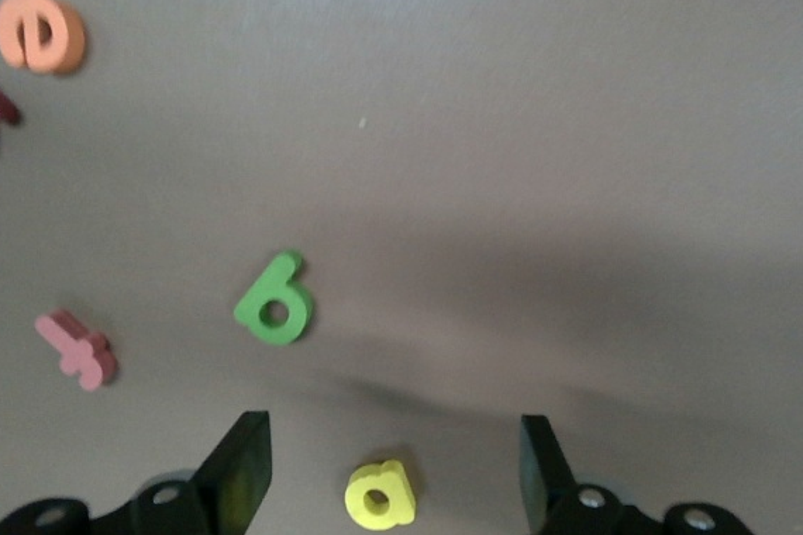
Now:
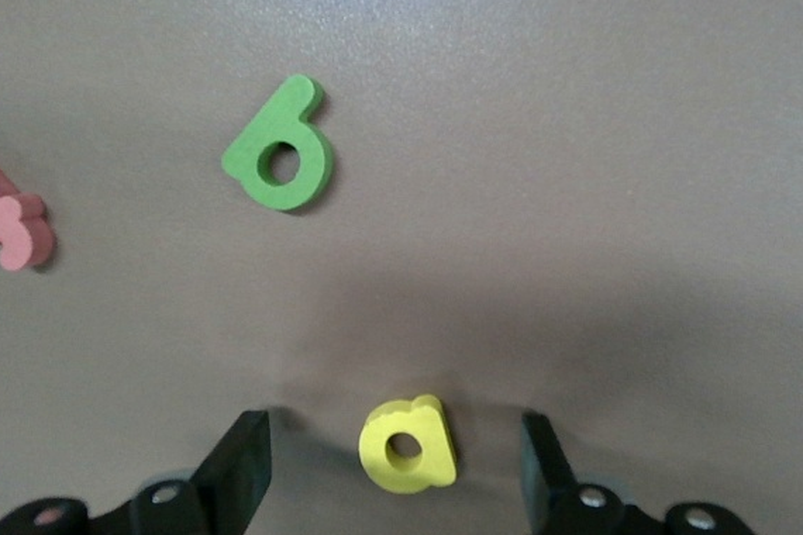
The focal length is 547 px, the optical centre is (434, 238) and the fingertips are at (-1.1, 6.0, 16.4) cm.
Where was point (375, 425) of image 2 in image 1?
[355, 485]
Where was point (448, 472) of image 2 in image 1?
[409, 514]
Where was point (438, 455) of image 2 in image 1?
[401, 503]
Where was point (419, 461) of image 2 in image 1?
[387, 507]
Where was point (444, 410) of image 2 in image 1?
[405, 469]
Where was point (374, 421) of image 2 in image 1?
[354, 482]
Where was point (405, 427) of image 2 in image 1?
[376, 485]
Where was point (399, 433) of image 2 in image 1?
[372, 490]
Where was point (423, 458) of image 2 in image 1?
[390, 505]
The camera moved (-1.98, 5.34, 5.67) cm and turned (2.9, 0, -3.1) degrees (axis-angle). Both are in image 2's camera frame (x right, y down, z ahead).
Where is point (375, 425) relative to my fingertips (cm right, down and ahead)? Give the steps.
In image 1: (355, 485)
Lens distortion: small
With the camera's turn undone = (355, 485) rotated by (-2.9, 0, 3.1) degrees = (339, 514)
Disparity in y = 514 - 425 = 89 px
Pixels from centre = 514 - 238 = 276 px
Depth = (focal length × move down - pixels from centre × move ahead) / disparity = (547 × 5.34 - 276 × 5.67) / 89 = (2920.98 - 1564.92) / 89 = 1356.06 / 89 = 15.2 cm
Right of the camera = (x - centre x) × depth / focal length = (375 - 434) × 15.2 / 547 = -1.6 cm
Down from the camera = (y - centre y) × depth / focal length = (425 - 238) × 15.2 / 547 = 5.2 cm
Offset = (right, down, depth) - fingertips = (-1.6, 5.2, 15.2) - (-1.1, 6.0, 16.4) = (-0.5, -0.8, -1.2) cm
Between the fingers? yes
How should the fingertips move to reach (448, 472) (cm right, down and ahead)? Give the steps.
In image 1: (409, 514)
Lens distortion: small
With the camera's turn undone = (409, 514) rotated by (-2.9, 0, 3.1) degrees = (392, 548)
Disparity in y = 548 - 472 = 76 px
Pixels from centre = 548 - 238 = 310 px
Depth = (focal length × move down - pixels from centre × move ahead) / disparity = (547 × 5.34 - 310 × 5.67) / 76 = (2920.98 - 1757.7) / 76 = 1163.28 / 76 = 15.3 cm
Right of the camera = (x - centre x) × depth / focal length = (448 - 434) × 15.3 / 547 = 0.4 cm
Down from the camera = (y - centre y) × depth / focal length = (472 - 238) × 15.3 / 547 = 6.5 cm
Offset = (right, down, depth) - fingertips = (0.4, 6.5, 15.3) - (-1.1, 6.0, 16.4) = (1.5, 0.5, -1.1) cm
Between the fingers? yes
